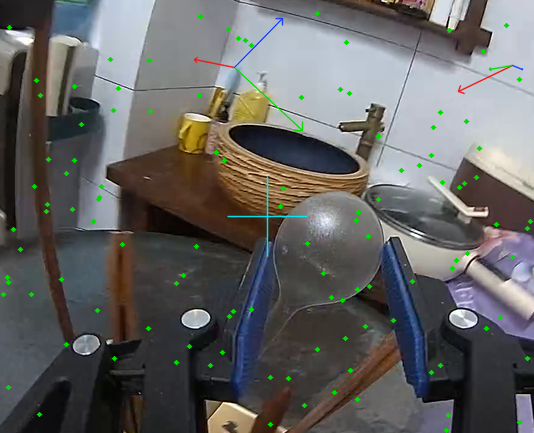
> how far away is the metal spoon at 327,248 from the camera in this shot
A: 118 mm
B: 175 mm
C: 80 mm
A: 118 mm
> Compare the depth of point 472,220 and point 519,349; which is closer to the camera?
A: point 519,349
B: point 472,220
A: point 519,349
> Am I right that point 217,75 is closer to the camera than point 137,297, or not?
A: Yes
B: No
B: No
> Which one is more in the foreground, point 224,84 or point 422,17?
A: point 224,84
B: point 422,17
B: point 422,17
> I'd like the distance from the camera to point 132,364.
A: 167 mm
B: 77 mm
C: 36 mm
B: 77 mm
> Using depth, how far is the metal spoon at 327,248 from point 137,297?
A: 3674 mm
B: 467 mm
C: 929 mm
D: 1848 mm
B: 467 mm
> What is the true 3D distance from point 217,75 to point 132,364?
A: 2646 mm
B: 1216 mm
B: 1216 mm
